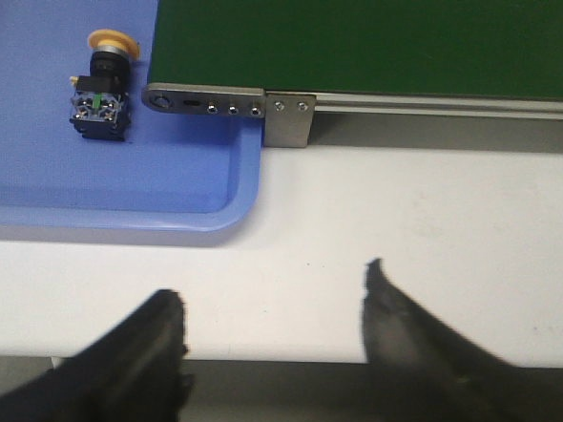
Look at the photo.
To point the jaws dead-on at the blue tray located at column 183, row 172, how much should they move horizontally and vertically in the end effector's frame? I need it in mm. You'd move 64 mm left and 25 mm down.
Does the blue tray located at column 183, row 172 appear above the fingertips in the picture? Yes.
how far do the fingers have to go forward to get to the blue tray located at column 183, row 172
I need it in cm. About 24.2 cm along the axis.
